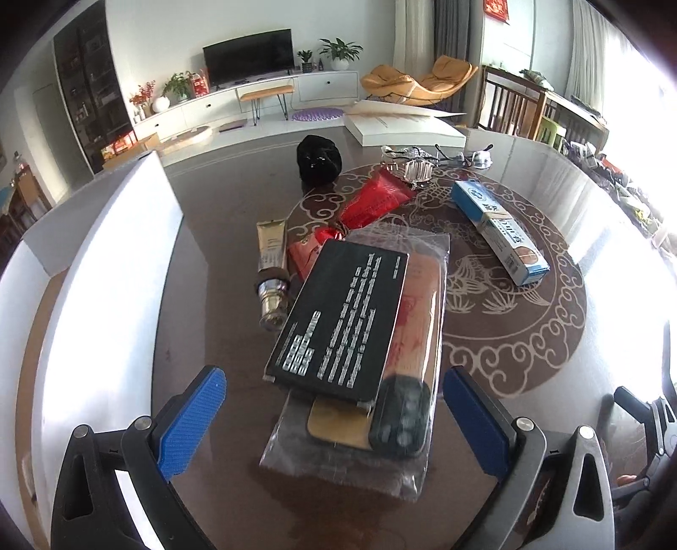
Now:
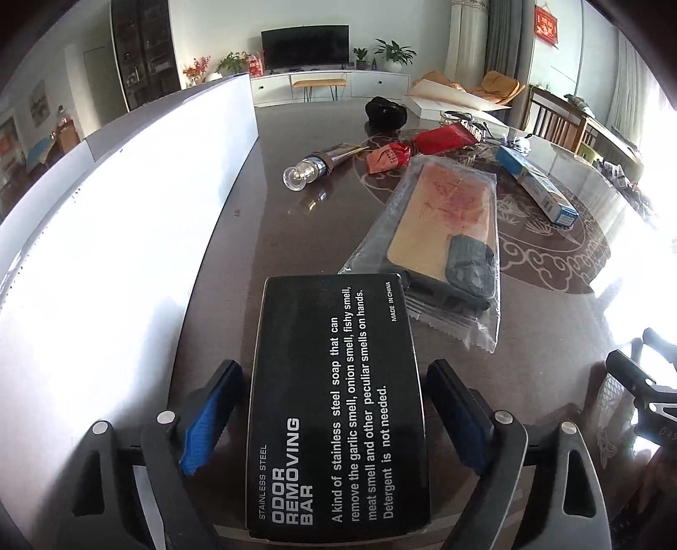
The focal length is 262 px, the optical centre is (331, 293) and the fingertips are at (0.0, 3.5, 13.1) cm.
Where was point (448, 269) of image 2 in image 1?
[372, 434]
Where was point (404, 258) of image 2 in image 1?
[325, 429]
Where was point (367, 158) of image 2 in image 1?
[296, 256]
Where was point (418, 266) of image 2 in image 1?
[340, 436]
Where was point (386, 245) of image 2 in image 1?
[305, 418]
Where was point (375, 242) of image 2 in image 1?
[294, 416]
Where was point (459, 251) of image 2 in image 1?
[387, 407]
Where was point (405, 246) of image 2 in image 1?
[325, 418]
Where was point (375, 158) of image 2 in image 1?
[304, 257]
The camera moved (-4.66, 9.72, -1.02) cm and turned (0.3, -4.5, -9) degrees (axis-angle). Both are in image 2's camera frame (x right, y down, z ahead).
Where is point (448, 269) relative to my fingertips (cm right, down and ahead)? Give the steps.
Match in image 1: (372, 434)
Lens distortion: too large to triangulate
Depth by eye ≈ 14.1 cm
Right of the camera ≈ 6.8 cm
Down from the camera ≈ -1.4 cm
Offset = (right, down, depth) − fingertips = (6.8, -1.4, 14.1) − (0.0, 3.5, 13.1) = (6.8, -4.9, 1.0) cm
If I closed now, would that point be between the fingertips? no
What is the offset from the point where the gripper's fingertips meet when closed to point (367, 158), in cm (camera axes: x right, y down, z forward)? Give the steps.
Match in image 1: (296, 256)
Lens distortion: too large to triangulate
Depth by eye ≈ 23.8 cm
Right of the camera ≈ 3.6 cm
Down from the camera ≈ -13.7 cm
Offset = (right, down, depth) − fingertips = (3.6, -13.7, 23.8) − (0.0, 3.5, 13.1) = (3.6, -17.2, 10.7) cm
If I closed now, would that point be between the fingertips? no
